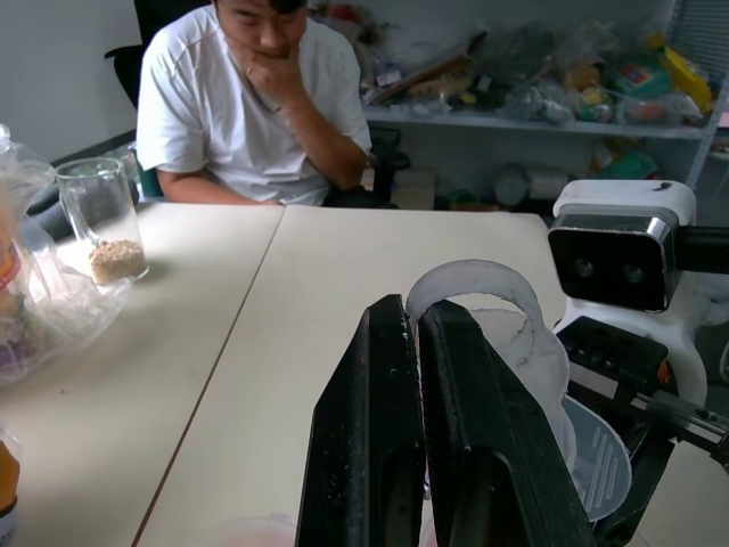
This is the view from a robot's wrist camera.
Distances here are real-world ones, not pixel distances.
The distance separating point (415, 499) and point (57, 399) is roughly 37.9 cm.
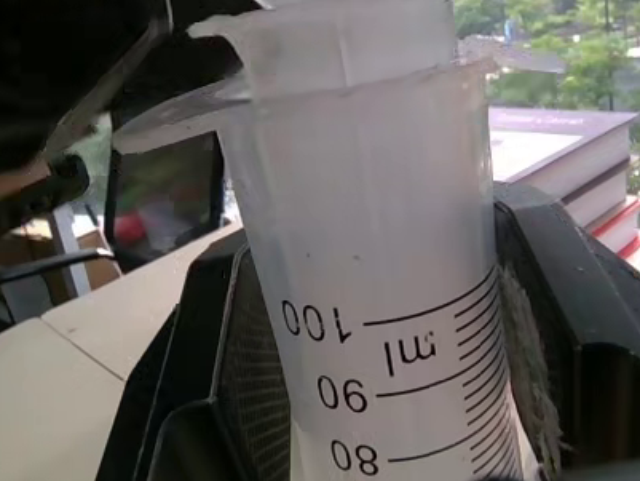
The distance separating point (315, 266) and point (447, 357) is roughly 2.1 cm.
